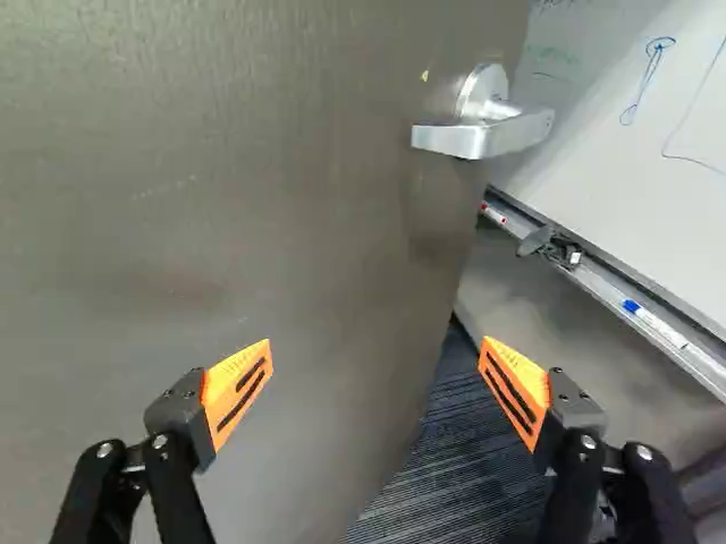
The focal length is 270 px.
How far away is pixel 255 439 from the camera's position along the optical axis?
0.881ft

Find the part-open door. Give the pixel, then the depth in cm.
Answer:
[227,204], 14.9 cm

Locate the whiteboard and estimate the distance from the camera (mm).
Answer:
(647, 91), 480 mm

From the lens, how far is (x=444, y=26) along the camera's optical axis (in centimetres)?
19.1

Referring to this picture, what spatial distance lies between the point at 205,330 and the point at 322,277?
0.299 ft

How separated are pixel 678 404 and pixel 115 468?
96.2cm

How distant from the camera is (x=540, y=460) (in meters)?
0.12

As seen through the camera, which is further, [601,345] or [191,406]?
[601,345]

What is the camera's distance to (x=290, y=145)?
15.8cm

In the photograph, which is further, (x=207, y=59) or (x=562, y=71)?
(x=562, y=71)

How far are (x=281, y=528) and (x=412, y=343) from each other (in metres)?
0.36

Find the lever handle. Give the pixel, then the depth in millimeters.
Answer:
(482, 136), 182 millimeters

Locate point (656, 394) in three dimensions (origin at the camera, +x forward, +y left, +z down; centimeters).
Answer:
(63.9, -69.0, 27.2)

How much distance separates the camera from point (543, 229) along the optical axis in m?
0.69

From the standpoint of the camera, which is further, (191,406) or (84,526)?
(191,406)

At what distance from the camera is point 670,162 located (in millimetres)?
463

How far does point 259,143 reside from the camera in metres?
0.15

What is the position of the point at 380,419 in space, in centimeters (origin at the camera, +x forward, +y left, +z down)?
(50.5, -1.3, 25.5)

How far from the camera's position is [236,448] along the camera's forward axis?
25.4 cm

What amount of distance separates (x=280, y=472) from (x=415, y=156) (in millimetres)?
390
